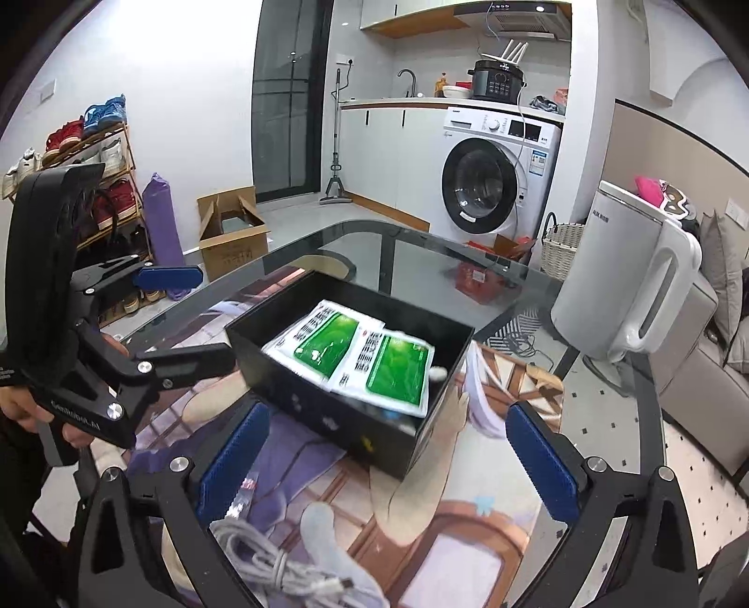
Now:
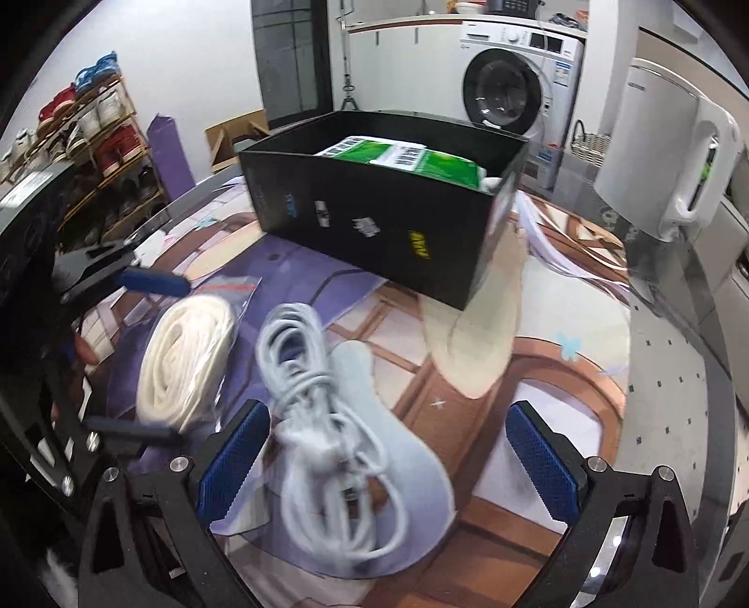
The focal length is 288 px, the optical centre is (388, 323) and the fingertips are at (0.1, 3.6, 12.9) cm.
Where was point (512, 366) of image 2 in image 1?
[434, 524]
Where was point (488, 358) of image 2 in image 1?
[416, 518]
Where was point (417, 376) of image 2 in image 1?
[364, 530]
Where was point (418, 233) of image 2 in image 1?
[367, 438]
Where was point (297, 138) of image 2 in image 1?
[273, 307]
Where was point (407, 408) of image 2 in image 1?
[356, 550]
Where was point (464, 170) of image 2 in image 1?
[411, 371]
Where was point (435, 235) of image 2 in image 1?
[378, 442]
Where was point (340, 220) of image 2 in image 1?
[310, 409]
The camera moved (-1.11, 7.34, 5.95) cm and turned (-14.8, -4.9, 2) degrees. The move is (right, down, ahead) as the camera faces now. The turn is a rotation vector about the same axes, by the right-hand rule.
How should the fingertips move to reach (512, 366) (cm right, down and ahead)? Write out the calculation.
Match in image 1: (434, 524)
Lens distortion: too large to triangulate
Depth ≈ 13.9 cm
Right of the camera ≈ 6.5 cm
Down from the camera ≈ 2.2 cm
From the fingertips = (right, down, depth) - fingertips = (6.5, 2.2, 13.9) - (0.1, 3.6, 12.9) = (6.4, -1.4, 1.0) cm
If I closed now, would that point be between the fingertips? no
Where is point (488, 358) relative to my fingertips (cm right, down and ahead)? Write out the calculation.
Match in image 1: (416, 518)
Lens distortion: too large to triangulate
Depth ≈ 14.2 cm
Right of the camera ≈ 5.2 cm
Down from the camera ≈ 1.8 cm
From the fingertips = (right, down, depth) - fingertips = (5.2, 1.8, 14.2) - (0.1, 3.6, 12.9) = (5.1, -1.8, 1.3) cm
If I closed now, would that point be between the fingertips? no
